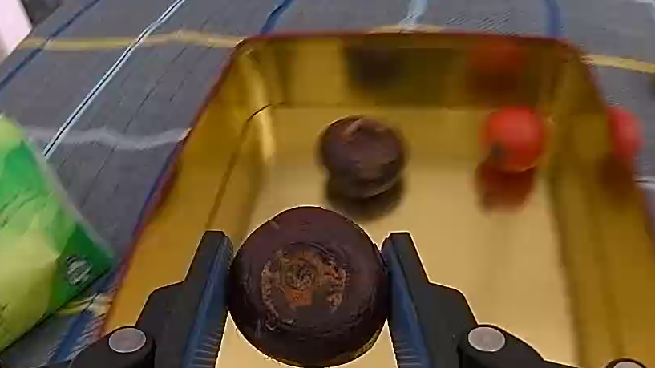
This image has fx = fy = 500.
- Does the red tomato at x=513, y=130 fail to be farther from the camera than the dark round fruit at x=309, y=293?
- No
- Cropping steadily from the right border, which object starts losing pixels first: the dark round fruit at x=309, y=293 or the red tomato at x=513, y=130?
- The red tomato
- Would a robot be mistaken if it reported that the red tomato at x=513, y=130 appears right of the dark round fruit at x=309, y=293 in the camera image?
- No
